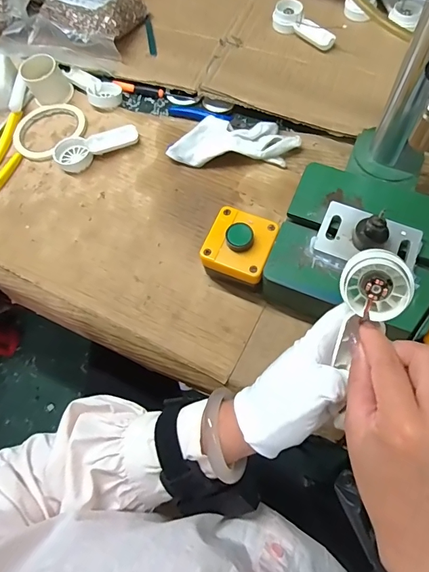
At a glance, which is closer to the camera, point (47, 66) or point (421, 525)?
point (421, 525)

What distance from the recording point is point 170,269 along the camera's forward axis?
461 mm

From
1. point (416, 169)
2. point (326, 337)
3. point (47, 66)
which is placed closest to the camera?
point (326, 337)

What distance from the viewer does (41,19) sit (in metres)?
0.558

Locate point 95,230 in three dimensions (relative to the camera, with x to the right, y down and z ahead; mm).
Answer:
(-147, -72, 490)

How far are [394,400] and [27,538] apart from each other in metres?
0.240

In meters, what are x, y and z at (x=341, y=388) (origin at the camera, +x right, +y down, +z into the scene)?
(0.089, 0.070, 0.273)

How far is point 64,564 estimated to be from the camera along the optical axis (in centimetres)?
24.1

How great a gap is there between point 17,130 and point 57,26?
6.50 inches

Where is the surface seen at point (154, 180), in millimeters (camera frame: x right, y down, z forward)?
(-77, -139, 501)

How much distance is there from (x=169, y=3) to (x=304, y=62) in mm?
272

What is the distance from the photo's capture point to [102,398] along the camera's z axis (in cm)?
37.6

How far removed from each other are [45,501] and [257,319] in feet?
0.802

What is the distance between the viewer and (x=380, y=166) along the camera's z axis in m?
0.420

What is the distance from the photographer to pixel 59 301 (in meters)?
0.471

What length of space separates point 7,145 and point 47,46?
16.1 centimetres

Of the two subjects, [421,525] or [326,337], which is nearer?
[421,525]

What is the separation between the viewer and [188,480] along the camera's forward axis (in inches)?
12.80

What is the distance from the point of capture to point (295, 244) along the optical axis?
393 millimetres

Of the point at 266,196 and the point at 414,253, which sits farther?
the point at 266,196

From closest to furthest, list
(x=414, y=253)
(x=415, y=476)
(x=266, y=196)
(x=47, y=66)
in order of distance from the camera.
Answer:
1. (x=415, y=476)
2. (x=414, y=253)
3. (x=266, y=196)
4. (x=47, y=66)

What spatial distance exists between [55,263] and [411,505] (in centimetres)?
42.0

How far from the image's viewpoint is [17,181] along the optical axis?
1.722 ft
